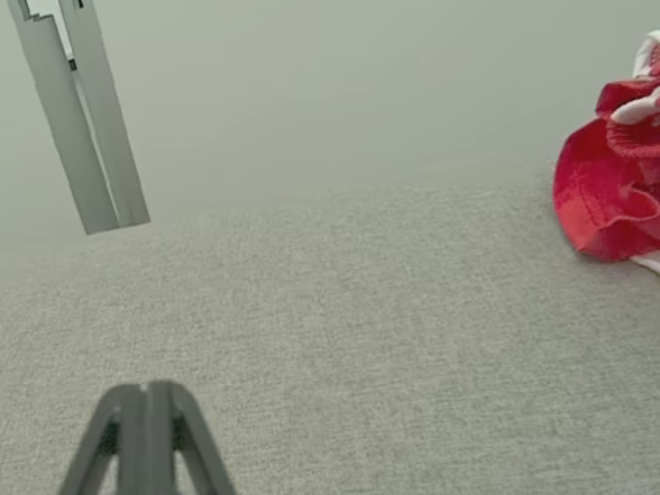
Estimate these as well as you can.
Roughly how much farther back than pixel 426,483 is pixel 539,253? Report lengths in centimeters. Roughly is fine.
12
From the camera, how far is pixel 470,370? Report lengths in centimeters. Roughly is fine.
30
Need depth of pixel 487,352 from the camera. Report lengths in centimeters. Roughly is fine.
31
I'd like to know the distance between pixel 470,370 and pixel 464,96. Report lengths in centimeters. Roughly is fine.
53
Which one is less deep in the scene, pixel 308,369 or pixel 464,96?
pixel 308,369
